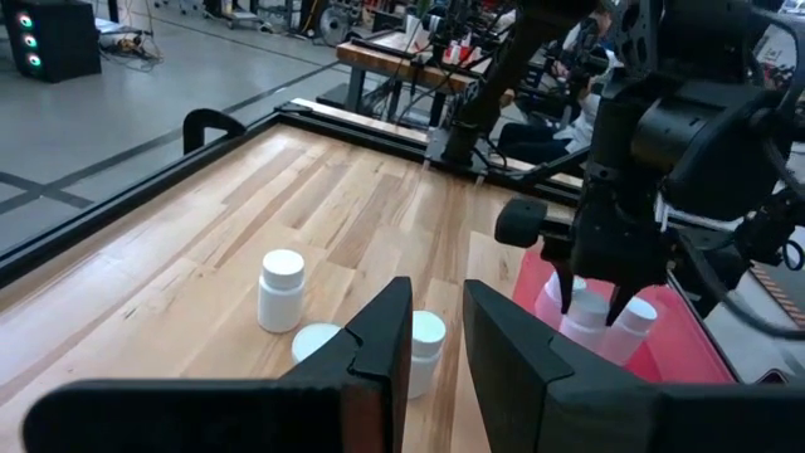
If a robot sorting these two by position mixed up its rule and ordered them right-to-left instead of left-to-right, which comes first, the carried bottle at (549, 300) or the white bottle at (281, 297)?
The carried bottle.
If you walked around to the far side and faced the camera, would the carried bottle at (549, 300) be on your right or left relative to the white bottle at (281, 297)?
Left.
